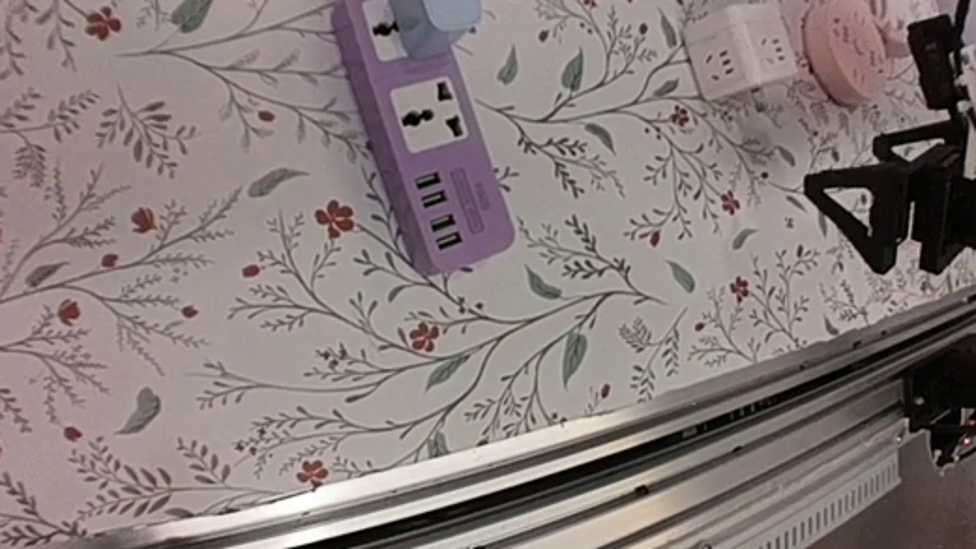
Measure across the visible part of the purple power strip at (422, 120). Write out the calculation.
Real size: about 5.5 cm
Edge pixels: (370, 138), (473, 104)
Apparent size = sqrt((473 - 370)^2 + (138 - 104)^2) = 108 px
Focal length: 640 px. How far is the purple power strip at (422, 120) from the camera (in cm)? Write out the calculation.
Depth = focal length * real size / apparent size = 640 * 5.5 / 108 = 32.6 cm
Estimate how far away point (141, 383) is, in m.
0.250
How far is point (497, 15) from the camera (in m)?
0.359
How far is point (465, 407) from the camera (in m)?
0.342
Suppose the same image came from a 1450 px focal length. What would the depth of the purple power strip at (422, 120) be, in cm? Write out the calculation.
Depth = focal length * real size / apparent size = 1450 * 5.5 / 108 = 73.8 cm
